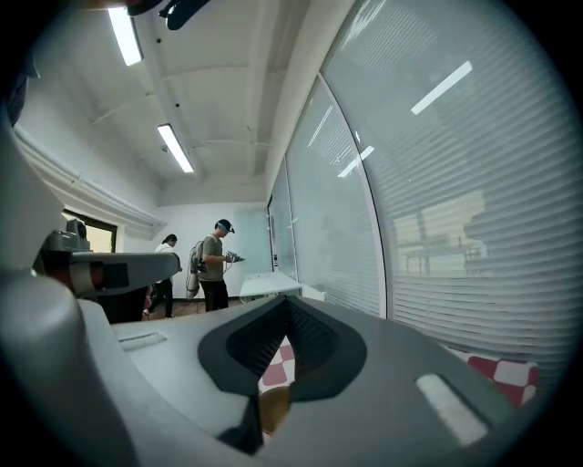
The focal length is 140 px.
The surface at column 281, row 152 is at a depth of 173 cm.
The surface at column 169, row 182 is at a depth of 285 cm.
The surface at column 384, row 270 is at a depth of 46 cm.
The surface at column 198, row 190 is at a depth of 304 cm.
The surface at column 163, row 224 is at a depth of 266 cm.
